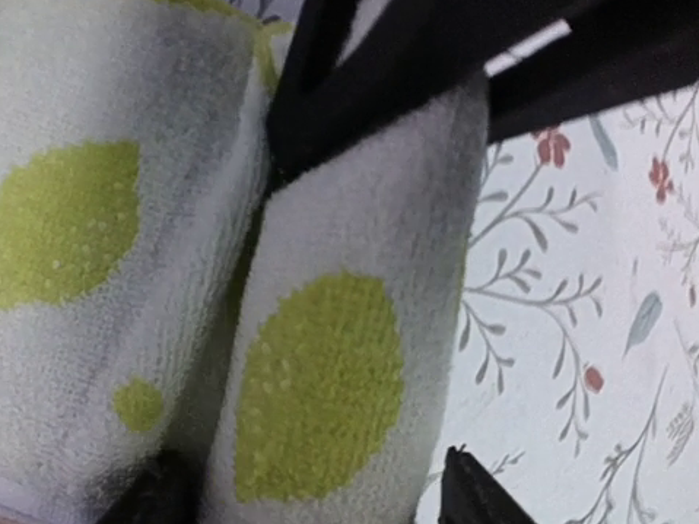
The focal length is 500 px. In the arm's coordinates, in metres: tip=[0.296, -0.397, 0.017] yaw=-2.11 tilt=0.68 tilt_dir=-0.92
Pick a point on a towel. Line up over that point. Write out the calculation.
Towel: pixel (336, 393)
Spot straight below the gripper: (315, 476)
Gap right in the picture ≈ -0.004 m
Gap up in the picture ≈ 0.022 m
Picture right, in the arm's axes = (cos(yaw), sin(yaw)) = (cos(-2.11), sin(-2.11)) = (-0.513, -0.858)
Picture up, in the arm's axes = (-sin(yaw), cos(yaw)) = (0.858, -0.513)
Move = gap right · picture right + gap up · picture up = -0.004 · (-0.513, -0.858) + 0.022 · (0.858, -0.513) = (0.021, -0.008) m
New position = tip + move = (0.296, -0.397) + (0.021, -0.008) = (0.317, -0.405) m
Distance to move = √(0.021² + (-0.008)²) = 0.022 m
Already lined up (within 0.02 m)? 0.022 ≥ 0.02, so no
